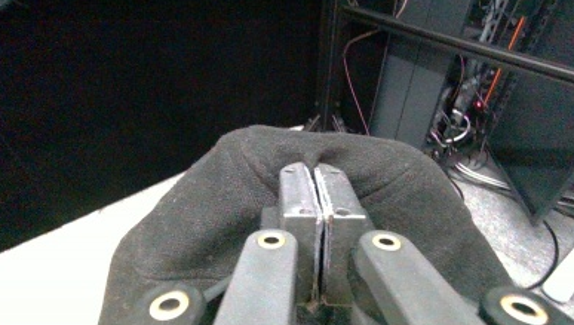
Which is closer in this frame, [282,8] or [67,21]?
[67,21]

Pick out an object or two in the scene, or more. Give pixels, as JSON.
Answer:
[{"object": "black cloth", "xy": [221, 209]}]

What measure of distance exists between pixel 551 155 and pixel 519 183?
0.644 ft

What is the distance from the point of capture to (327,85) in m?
1.380

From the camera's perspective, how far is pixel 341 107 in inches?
60.09

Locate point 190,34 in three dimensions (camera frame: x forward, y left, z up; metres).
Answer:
(1.045, 0.316, 0.417)

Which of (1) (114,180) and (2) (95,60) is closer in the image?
(2) (95,60)

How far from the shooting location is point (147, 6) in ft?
3.025

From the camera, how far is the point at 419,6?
41.81 inches

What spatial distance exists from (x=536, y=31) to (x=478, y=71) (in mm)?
236

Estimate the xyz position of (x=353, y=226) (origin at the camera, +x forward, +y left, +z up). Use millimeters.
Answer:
(79, -16, -16)

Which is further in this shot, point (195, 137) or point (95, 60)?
point (195, 137)

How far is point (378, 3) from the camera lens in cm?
115.3

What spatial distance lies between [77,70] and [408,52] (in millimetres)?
1071

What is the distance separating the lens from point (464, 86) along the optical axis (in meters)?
1.457

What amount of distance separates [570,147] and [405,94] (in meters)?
0.554

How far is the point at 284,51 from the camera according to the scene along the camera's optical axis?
1316 millimetres

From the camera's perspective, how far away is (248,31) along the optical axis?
3.834 ft
